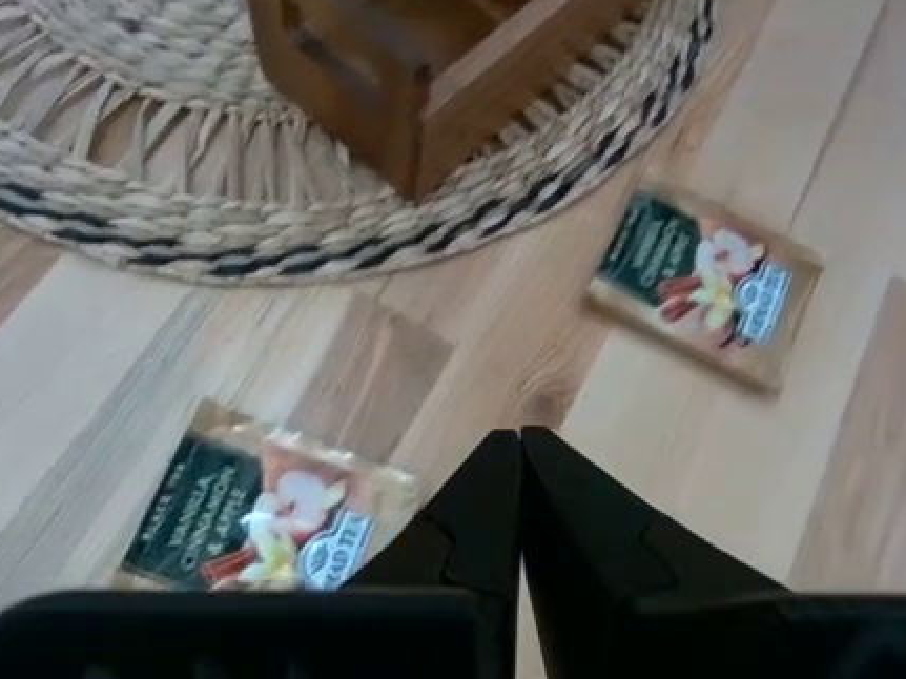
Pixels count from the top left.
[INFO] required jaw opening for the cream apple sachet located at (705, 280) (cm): 7
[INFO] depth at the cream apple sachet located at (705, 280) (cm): 25
